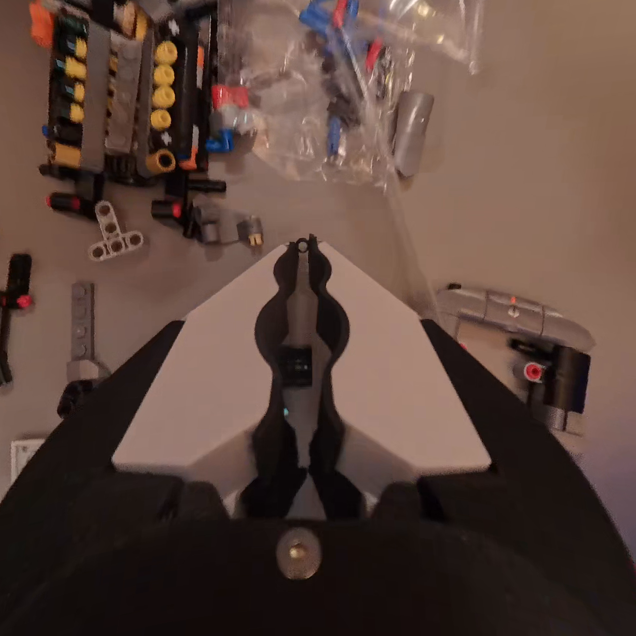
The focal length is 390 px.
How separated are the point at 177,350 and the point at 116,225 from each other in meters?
0.101

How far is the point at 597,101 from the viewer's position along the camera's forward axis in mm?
176

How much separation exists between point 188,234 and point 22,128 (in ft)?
0.289

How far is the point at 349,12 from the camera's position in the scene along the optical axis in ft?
0.518

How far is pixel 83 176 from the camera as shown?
0.153m

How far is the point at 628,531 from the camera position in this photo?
0.184 meters

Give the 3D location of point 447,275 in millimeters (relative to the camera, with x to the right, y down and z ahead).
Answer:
(57, -21, 175)

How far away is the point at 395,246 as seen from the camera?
173 millimetres

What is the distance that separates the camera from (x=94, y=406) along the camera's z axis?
2.87 inches

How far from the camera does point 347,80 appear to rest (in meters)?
0.165

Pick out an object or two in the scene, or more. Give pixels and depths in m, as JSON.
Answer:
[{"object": "grey-black subassembly", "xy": [532, 341], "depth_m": 0.175}, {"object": "partly built lego assembly", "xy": [120, 100], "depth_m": 0.135}]

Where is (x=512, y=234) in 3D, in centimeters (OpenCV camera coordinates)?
(8.7, -4.0, 17.6)

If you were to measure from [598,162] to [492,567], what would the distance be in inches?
7.61

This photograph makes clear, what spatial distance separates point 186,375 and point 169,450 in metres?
0.017

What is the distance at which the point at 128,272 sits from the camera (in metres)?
0.165
